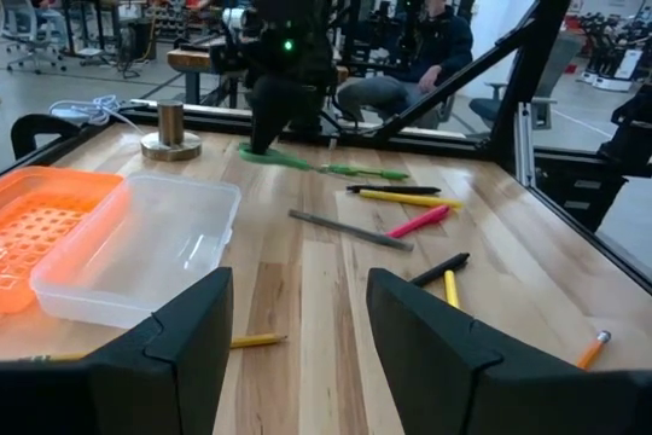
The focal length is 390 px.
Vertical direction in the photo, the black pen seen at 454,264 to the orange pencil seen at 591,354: down.
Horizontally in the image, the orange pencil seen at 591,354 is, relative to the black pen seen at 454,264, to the right.
